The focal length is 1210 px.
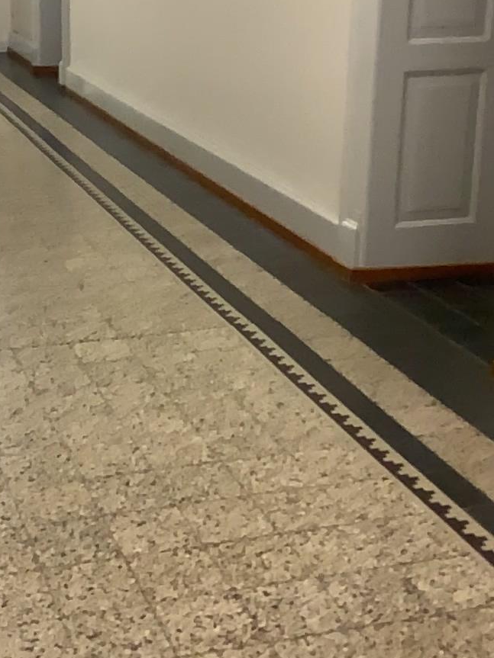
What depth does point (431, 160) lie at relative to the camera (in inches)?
196

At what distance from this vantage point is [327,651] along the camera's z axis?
2626mm

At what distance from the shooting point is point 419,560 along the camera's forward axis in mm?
2995

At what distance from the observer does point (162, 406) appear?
3764mm

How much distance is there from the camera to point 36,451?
342cm

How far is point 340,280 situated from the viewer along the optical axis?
16.5 feet

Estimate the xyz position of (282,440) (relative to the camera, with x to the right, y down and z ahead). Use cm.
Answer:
(10, 32, 358)

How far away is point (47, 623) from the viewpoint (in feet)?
8.73

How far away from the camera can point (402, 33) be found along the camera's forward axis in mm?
4719

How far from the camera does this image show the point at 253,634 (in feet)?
8.75
